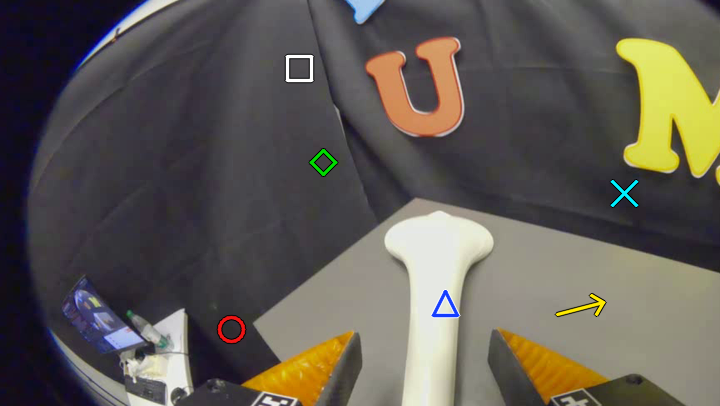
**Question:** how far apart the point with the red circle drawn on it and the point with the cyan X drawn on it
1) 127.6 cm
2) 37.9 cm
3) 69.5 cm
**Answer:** 1)

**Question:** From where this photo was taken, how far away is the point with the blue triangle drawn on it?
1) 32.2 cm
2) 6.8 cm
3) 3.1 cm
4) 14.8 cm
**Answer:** 4)

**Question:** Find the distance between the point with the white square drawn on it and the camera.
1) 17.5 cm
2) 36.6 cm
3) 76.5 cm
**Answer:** 3)

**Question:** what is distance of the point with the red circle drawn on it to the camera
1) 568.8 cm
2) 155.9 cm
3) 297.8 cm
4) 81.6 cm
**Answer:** 4)

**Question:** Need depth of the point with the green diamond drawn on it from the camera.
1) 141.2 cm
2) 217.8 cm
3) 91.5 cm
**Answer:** 3)

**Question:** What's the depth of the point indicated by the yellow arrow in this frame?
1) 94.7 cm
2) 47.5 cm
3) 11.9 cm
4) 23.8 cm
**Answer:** 3)

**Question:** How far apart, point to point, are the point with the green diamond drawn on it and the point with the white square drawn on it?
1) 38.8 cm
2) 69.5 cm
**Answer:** 1)

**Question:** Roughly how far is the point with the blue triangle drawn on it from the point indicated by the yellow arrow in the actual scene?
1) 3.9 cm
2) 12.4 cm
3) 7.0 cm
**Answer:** 2)

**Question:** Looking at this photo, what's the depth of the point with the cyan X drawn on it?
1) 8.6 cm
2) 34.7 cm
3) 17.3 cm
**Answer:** 2)

